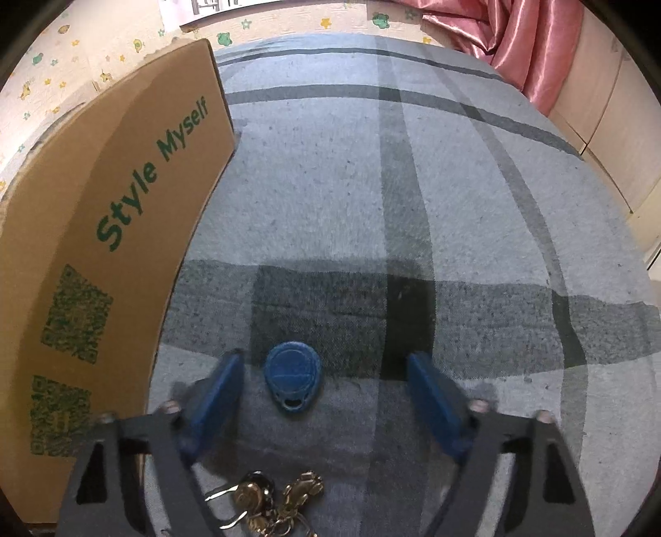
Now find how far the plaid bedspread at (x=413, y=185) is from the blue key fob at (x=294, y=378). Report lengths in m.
about 0.147 m

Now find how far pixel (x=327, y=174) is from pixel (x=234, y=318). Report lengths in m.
about 0.117 m

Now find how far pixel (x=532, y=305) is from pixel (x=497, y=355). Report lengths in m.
about 0.045 m

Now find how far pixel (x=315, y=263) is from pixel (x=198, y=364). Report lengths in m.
about 0.082 m

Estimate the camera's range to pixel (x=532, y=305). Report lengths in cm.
about 11.6 cm

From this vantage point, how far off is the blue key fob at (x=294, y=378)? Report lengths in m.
about 0.108 m

